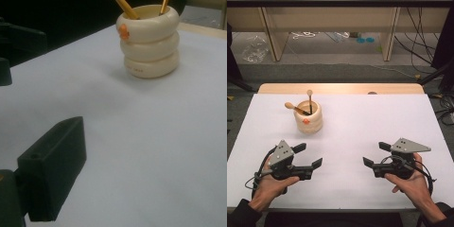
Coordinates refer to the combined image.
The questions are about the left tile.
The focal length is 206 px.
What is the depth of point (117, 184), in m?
0.215
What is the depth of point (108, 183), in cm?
21.7
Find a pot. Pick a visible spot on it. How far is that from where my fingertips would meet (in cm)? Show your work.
Where the fingertips would meet: at (159, 125), depth ≈ 11.2 cm
Pot: at (149, 40), depth ≈ 31.1 cm
Ahead = object depth - fingertip depth = 31.1 - 11.2 = 19.9 cm
Right of the fingertips ≈ -0.1 cm
Down from the fingertips ≈ -11.8 cm
Distance = sqrt(ahead^2 + right^2 + down^2) = sqrt(19.9^2 + (-0.1)^2 + (-11.8)^2) = 23.1 cm
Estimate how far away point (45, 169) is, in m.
0.066
